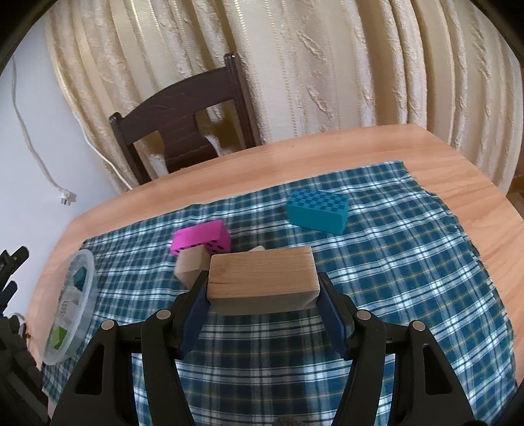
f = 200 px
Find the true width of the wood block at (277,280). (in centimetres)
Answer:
Approx. 3.7 cm.
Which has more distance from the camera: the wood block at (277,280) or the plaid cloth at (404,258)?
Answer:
The plaid cloth.
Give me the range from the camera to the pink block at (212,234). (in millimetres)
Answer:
Approx. 197 mm.
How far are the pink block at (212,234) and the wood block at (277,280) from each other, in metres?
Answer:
Approx. 0.112 m.
